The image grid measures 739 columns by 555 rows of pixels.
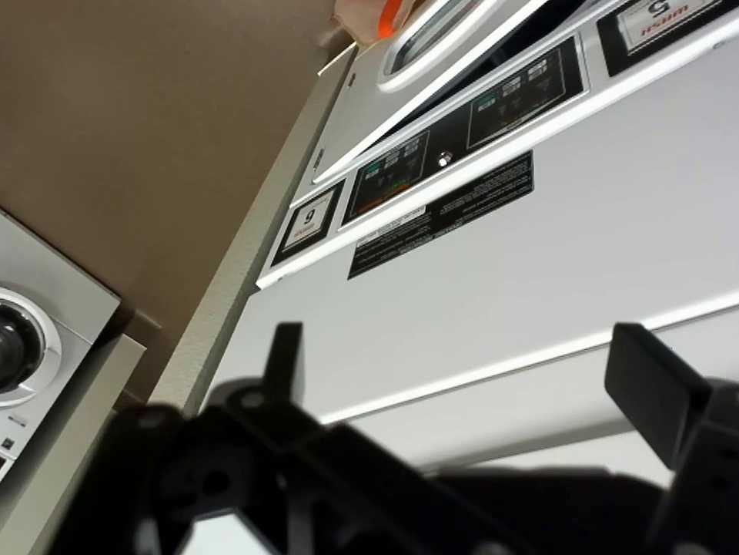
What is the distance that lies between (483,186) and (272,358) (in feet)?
1.58

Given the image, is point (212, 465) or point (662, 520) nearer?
point (662, 520)

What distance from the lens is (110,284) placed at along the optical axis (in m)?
2.65

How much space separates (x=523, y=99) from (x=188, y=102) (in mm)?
1553

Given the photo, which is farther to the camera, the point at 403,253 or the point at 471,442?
the point at 403,253

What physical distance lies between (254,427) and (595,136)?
487mm

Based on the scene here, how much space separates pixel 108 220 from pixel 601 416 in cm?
240.4

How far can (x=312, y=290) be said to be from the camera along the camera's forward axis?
27.02 inches

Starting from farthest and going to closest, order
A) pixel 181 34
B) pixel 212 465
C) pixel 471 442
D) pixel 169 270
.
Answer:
1. pixel 169 270
2. pixel 181 34
3. pixel 471 442
4. pixel 212 465

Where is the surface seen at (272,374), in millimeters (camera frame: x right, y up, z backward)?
(-22, -22, -127)

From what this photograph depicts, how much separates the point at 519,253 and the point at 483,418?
0.496 ft

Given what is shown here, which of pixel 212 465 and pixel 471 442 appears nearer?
pixel 212 465

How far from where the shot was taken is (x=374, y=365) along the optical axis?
0.50 meters

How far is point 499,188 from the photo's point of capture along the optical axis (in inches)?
21.96

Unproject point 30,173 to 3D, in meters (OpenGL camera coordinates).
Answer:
(-1.376, 0.423, -2.246)

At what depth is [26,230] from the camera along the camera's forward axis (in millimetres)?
2482

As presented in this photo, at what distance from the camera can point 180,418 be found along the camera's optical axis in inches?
4.28

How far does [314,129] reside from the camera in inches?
46.64

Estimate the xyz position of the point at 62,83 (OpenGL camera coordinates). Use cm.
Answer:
(-107.8, 68.0, -194.9)

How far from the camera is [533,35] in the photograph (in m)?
0.78

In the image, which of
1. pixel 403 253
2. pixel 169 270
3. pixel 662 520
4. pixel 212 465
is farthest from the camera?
pixel 169 270

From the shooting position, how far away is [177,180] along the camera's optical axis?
7.074 ft

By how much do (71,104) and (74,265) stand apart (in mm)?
870
